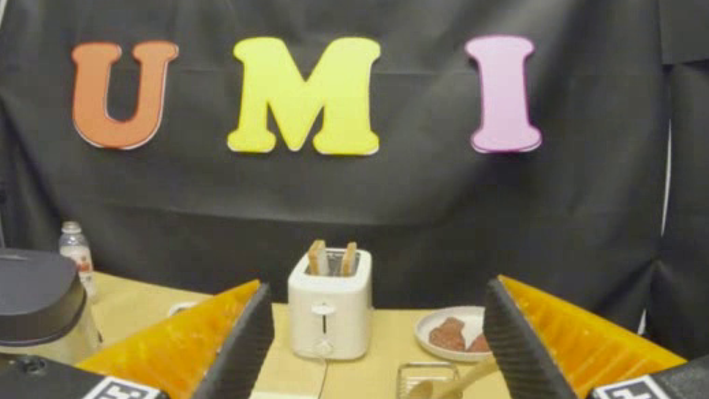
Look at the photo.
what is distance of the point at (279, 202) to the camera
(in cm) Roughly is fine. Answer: I'd estimate 100 cm.
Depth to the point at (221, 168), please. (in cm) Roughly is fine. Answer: Roughly 100 cm.
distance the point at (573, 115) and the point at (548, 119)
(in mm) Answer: 66 mm
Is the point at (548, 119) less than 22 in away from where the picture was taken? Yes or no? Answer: no
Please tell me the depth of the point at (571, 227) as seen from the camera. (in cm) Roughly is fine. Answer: I'd estimate 96 cm.
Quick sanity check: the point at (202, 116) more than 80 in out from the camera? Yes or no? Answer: no
